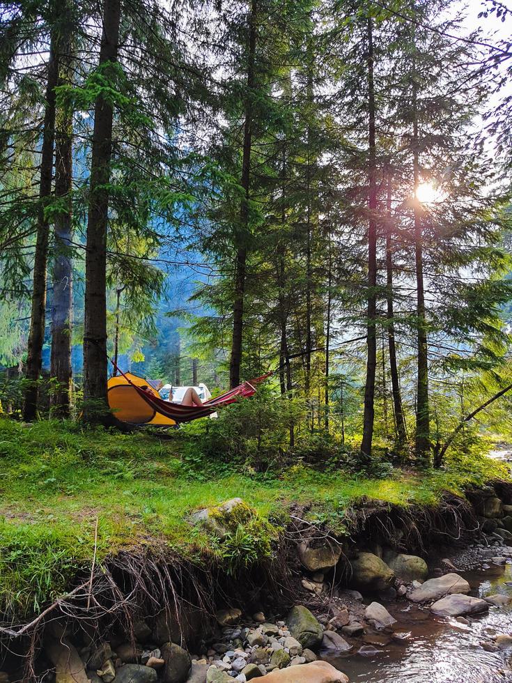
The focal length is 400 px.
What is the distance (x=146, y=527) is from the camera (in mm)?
2834

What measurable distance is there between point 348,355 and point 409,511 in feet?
12.2

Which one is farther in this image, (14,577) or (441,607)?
(441,607)

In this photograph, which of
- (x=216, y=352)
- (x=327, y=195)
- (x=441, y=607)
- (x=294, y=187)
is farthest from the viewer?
(x=216, y=352)

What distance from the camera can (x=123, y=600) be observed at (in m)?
2.34

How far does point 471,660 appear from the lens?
9.04 feet

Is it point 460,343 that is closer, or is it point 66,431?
point 66,431

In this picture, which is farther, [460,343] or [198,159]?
[460,343]

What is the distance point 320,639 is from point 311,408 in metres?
2.86

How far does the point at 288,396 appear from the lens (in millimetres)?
5438

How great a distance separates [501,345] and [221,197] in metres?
4.77

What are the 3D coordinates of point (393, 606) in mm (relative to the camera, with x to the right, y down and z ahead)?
(1207, 2332, 3494)

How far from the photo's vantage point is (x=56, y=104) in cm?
521

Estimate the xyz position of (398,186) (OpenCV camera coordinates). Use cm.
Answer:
(228, -248, 634)

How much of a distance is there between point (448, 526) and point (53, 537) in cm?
449

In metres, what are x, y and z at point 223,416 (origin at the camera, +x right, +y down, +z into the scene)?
(-0.42, 0.96, 5.10)

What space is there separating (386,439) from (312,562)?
3874mm

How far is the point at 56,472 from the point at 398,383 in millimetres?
5544

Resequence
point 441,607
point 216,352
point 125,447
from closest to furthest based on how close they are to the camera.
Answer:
point 441,607 → point 125,447 → point 216,352

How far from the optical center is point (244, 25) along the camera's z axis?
6.71 metres

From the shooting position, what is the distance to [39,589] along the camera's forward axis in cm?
217

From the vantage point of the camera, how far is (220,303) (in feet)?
23.1

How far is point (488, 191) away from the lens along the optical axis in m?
6.32
